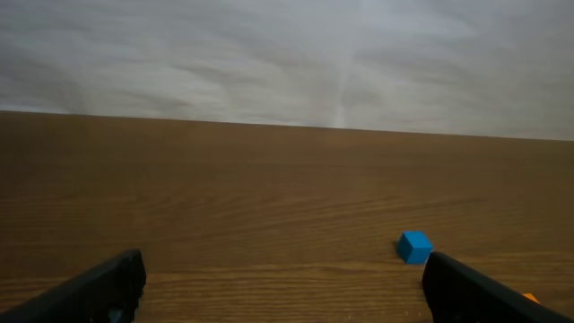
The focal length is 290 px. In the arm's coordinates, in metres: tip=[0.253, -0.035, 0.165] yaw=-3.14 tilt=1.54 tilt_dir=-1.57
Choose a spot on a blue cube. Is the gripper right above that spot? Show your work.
Blue cube: at (414, 247)
Going straight down, the gripper lands: below the image
Gap right in the image: about 0.162 m
Gap up in the image: about 0.188 m
Image right, in the arm's axes = (cos(yaw), sin(yaw)) = (cos(-3.14), sin(-3.14)) = (-1.000, -0.002)
Image up, in the arm's axes = (-sin(yaw), cos(yaw)) = (0.002, -1.000)
Move = gap right * image right + gap up * image up = 0.162 * (-1.000, -0.002) + 0.188 * (0.002, -1.000) = (-0.162, -0.188) m
New position = tip + move = (0.253, -0.035) + (-0.162, -0.188) = (0.091, -0.223) m
Distance to move = sqrt((-0.162)^2 + (-0.188)^2) = 0.248 m
Lined up (within 0.02 m)? 0.248 >= 0.02, so no
